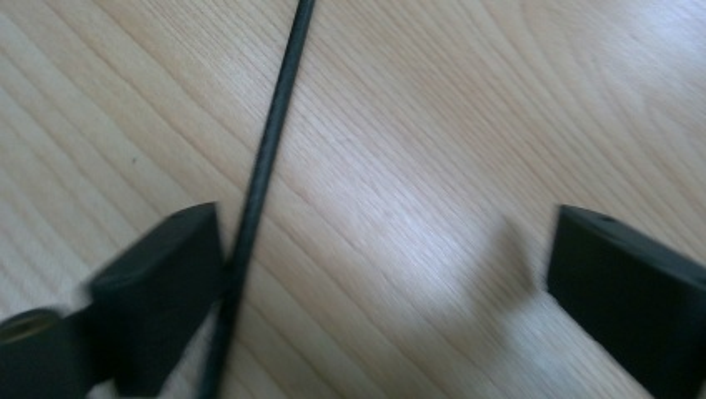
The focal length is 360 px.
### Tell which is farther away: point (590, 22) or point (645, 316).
Point (590, 22).

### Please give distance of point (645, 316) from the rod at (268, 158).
92 millimeters.

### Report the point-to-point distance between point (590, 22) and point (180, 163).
143 millimeters.

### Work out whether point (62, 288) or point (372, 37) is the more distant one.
Point (372, 37).

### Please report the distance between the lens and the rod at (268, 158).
105 millimeters.

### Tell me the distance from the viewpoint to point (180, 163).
104 millimeters.

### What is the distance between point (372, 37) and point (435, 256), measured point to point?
73 millimeters.

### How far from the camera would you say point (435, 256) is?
103 millimeters.

